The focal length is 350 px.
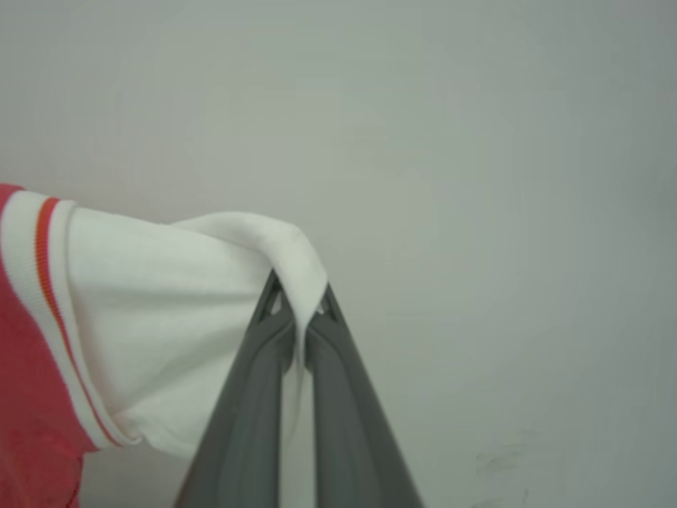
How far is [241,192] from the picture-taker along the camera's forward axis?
0.949ft

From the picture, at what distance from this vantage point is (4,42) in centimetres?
21.3

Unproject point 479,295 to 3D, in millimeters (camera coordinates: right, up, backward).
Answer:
(137, -41, -360)

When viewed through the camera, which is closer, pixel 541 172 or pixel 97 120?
pixel 97 120

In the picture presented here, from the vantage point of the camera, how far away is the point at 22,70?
223 mm

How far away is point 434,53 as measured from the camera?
0.27 metres

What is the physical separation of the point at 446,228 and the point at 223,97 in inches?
9.09

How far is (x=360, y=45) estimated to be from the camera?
261 mm

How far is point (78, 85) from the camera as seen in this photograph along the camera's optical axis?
0.776ft

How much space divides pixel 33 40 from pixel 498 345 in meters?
0.48

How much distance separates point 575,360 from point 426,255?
0.22 m

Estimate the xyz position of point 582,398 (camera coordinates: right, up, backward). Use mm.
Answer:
(261, -155, -398)

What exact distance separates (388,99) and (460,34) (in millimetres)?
67

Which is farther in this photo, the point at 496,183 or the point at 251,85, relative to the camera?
the point at 496,183

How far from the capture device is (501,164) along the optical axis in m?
0.33

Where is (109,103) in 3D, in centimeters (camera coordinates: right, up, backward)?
(-17.7, 11.8, -24.5)

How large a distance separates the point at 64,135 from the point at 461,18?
312 millimetres

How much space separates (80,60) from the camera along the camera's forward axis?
0.762 feet

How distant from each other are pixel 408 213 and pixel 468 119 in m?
0.09

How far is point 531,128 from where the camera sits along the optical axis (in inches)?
12.35

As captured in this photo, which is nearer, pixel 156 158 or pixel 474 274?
pixel 156 158
